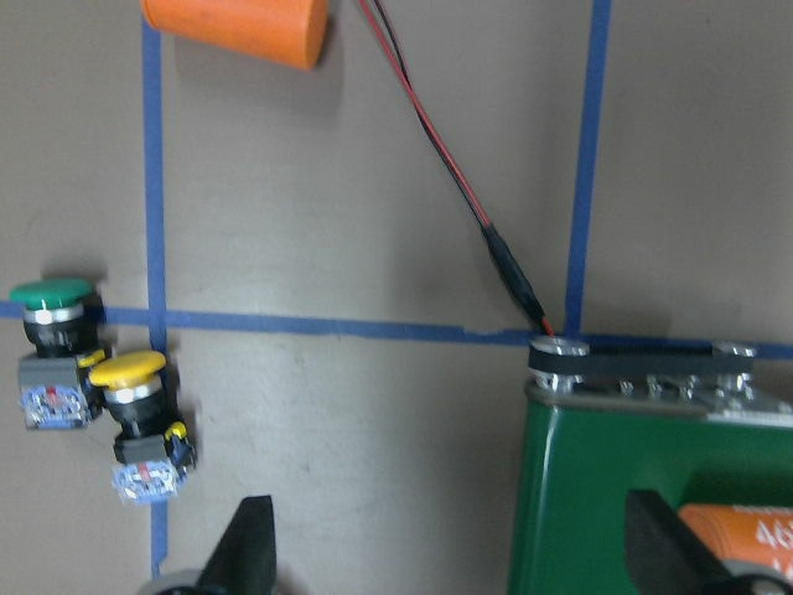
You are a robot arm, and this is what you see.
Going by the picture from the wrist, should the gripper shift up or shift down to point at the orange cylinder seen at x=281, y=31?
up
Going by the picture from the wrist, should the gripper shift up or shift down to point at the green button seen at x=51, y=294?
up
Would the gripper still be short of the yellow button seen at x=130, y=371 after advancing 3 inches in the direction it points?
Yes
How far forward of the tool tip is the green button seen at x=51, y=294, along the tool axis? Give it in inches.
5.6
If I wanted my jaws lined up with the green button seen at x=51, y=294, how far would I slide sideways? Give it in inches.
7.7 left
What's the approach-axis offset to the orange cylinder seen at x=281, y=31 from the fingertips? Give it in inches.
5.1
